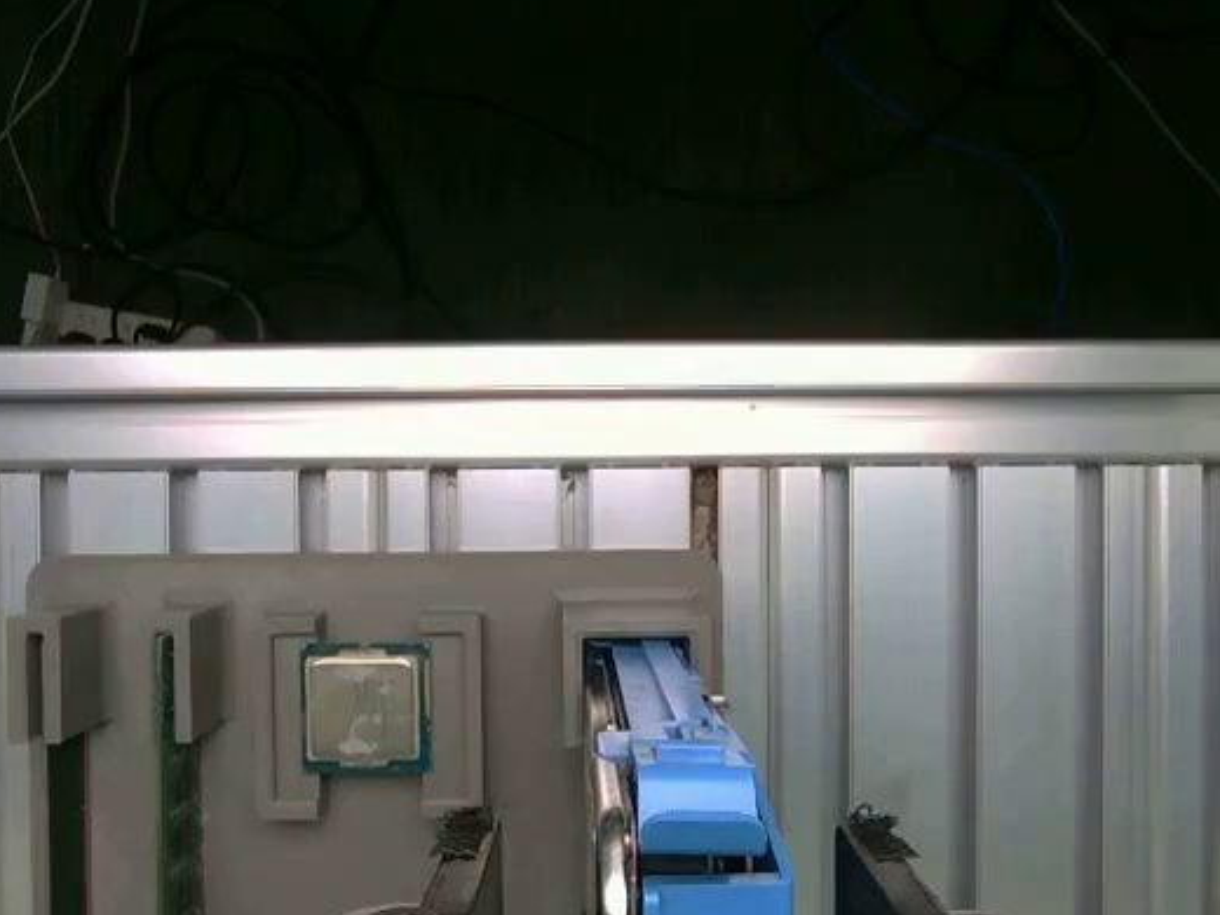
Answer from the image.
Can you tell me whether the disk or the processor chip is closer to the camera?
the disk
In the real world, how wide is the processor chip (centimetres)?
3.6 centimetres
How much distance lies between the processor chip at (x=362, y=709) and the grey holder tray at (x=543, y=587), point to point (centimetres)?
6.2 centimetres
